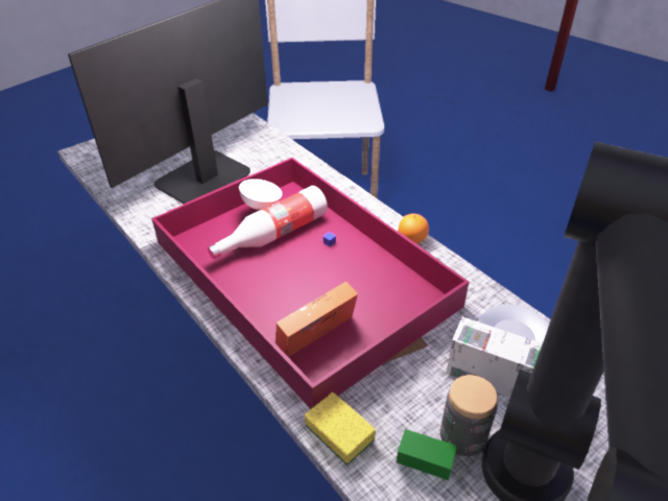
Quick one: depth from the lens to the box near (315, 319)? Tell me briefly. Roughly 1.10m.
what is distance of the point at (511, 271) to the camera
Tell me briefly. Depth: 2.27m.
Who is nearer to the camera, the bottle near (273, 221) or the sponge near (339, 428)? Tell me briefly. The sponge.
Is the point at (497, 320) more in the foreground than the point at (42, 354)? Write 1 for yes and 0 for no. 1
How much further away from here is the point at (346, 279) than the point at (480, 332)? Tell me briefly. Something like 0.24m.
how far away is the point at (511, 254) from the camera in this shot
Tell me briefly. Close to 2.35m.
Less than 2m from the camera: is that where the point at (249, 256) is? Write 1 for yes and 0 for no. 1
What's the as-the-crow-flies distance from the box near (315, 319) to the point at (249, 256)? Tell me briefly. Best guess: 0.32m.
